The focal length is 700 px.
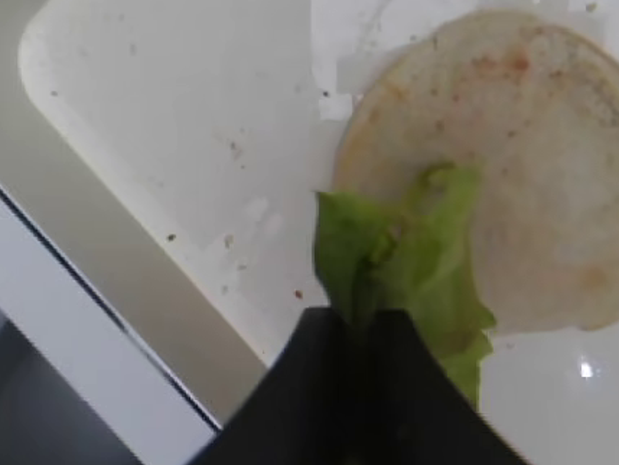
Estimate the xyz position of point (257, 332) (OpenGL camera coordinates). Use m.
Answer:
(-0.016, -0.031, -0.229)

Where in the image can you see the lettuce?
[414, 259]

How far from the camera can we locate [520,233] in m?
0.178

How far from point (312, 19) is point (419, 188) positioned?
53mm

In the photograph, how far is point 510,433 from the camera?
217mm

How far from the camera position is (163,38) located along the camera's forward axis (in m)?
0.197

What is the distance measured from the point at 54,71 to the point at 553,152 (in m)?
0.144

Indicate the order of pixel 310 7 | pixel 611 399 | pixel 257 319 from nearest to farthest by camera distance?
pixel 310 7, pixel 611 399, pixel 257 319

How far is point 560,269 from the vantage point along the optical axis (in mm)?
178

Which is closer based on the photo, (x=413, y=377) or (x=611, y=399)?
(x=413, y=377)

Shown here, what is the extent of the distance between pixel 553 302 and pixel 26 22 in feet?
0.545

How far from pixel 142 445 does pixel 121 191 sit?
0.327 feet

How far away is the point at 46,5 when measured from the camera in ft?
0.663

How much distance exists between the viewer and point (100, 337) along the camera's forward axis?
0.251m

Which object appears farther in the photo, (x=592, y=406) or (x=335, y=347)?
(x=592, y=406)

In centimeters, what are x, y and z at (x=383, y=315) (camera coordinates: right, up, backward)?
(1.2, -1.3, -11.4)

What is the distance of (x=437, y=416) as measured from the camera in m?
0.085

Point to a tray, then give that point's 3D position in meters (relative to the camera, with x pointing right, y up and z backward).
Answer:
[68, 178], at (-0.071, 0.016, -0.214)

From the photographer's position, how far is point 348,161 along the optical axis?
0.184 meters
